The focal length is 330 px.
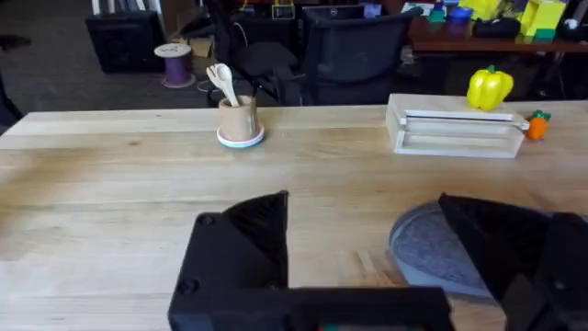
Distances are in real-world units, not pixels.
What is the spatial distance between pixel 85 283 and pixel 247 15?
2.568m

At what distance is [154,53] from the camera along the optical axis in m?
2.659

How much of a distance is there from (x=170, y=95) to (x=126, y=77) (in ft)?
1.697

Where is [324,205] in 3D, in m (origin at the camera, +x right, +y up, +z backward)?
(0.043, -0.046, -0.426)

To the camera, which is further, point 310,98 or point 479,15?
point 479,15

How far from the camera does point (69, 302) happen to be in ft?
1.093

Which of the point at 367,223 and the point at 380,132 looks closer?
the point at 367,223

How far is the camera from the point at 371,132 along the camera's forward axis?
54.5 centimetres

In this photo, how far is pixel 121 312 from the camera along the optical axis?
0.325 metres

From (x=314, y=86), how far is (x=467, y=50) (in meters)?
0.600

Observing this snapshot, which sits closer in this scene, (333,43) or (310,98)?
(333,43)

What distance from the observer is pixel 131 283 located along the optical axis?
0.347 m

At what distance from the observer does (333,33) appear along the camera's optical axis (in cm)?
112.9

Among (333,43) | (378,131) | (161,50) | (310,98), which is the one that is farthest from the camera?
(161,50)

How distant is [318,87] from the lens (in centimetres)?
129.0

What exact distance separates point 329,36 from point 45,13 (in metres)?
4.489

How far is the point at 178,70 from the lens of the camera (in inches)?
104.37

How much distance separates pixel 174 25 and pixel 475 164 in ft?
10.988

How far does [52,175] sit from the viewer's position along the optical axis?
48.3cm

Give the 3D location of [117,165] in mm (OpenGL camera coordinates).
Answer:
(-257, 6, -493)

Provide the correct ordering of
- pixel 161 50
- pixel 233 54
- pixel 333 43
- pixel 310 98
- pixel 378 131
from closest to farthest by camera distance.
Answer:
pixel 378 131 < pixel 333 43 < pixel 310 98 < pixel 233 54 < pixel 161 50

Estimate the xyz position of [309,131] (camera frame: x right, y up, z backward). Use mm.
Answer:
(29, 62, -550)

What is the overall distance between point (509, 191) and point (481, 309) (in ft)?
0.618
